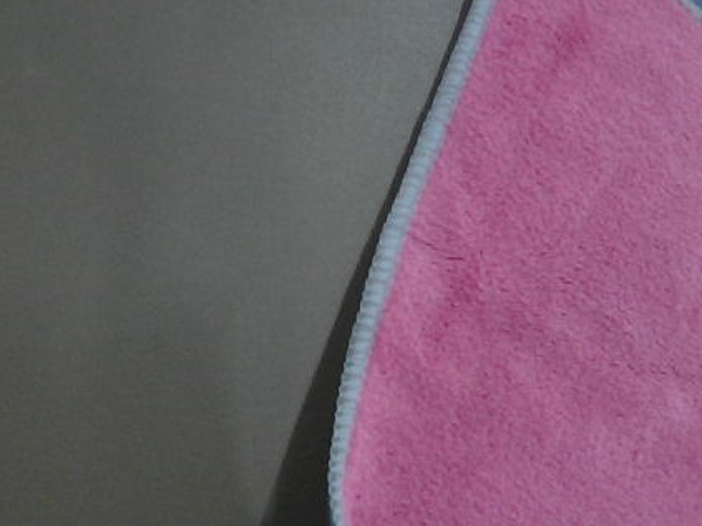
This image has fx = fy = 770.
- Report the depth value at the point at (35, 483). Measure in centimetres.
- It's about 15.0 cm away.
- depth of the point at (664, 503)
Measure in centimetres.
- About 22.7 cm.
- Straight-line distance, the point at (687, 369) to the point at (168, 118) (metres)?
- About 0.170 m apart.
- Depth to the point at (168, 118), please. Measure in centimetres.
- It's 17.2 cm away.
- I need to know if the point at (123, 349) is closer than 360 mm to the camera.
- Yes.
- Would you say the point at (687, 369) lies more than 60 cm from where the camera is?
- No.
